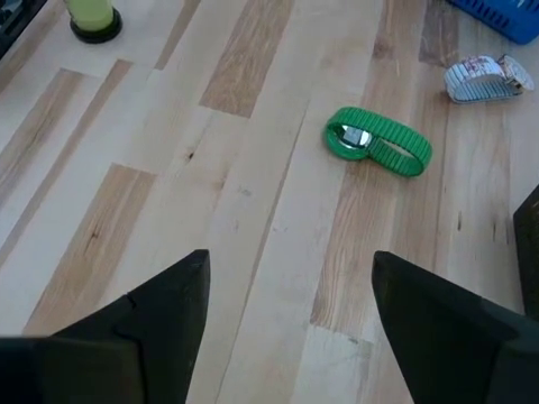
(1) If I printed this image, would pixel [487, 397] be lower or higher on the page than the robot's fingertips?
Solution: Lower.
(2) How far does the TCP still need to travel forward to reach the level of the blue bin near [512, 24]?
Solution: 29.0 cm.
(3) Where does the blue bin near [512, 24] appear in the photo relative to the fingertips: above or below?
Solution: Above.
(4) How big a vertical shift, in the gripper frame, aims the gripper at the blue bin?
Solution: Up by 9.5 cm.
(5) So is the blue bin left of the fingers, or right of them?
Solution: Right.
